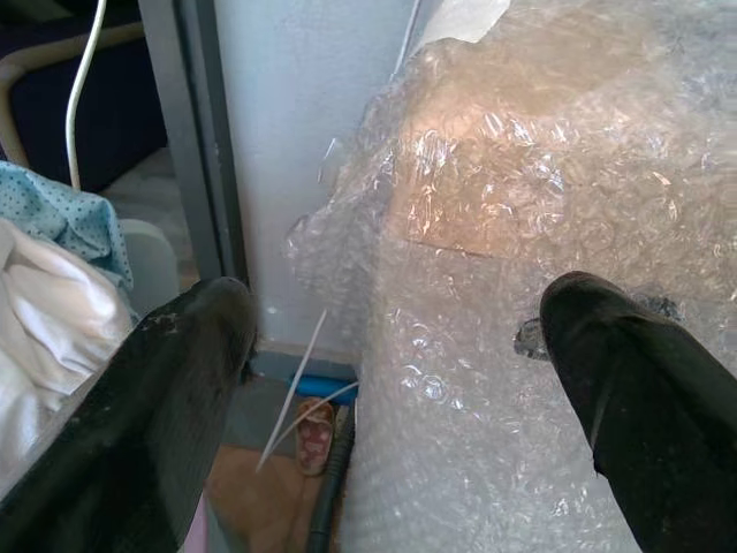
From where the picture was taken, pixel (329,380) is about 98.1 centimeters away.
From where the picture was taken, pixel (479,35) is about 15.7 centimeters away.
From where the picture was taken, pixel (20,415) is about 18.4 centimeters away.
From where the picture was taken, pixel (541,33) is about 15.5 centimeters away.
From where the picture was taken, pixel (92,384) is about 6.3 centimeters away.
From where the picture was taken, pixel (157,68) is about 66.0 centimeters away.
